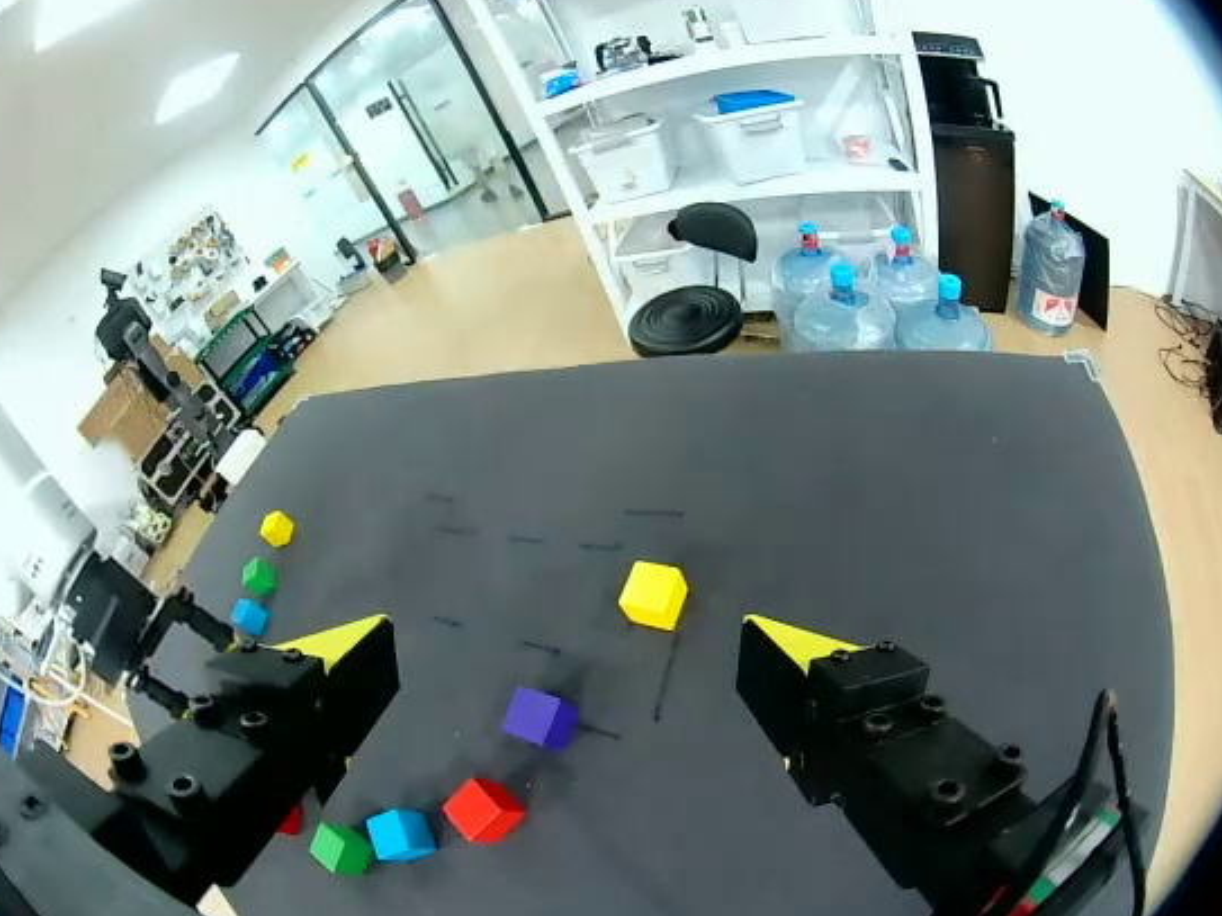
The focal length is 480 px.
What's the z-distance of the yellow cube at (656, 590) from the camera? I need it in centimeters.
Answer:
Looks like 27.4 cm.
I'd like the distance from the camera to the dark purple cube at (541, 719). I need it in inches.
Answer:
That's 9.4 in.
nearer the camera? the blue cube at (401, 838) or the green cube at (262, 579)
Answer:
Going with the blue cube.
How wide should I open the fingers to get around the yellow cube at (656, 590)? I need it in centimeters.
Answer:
Approximately 3.6 cm.
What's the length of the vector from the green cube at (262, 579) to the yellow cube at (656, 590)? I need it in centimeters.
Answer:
About 46.6 cm apart.
